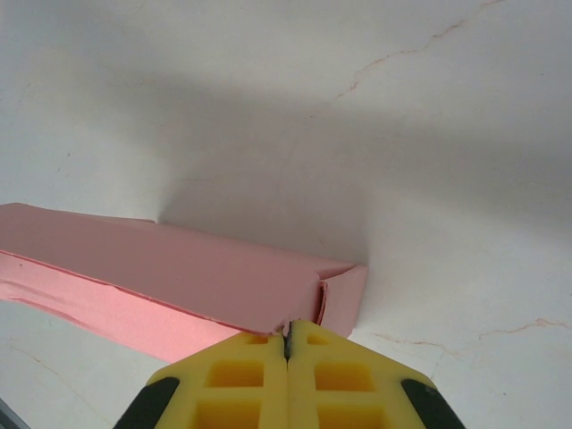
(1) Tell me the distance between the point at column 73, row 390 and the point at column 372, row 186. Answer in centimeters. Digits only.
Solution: 28.4
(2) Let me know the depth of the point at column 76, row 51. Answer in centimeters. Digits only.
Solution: 30.4
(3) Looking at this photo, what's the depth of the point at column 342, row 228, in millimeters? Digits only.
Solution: 213
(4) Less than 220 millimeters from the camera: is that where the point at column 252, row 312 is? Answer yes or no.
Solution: yes
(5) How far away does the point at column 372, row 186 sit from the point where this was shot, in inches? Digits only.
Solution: 8.2
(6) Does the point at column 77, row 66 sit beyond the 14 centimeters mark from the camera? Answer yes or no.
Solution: yes
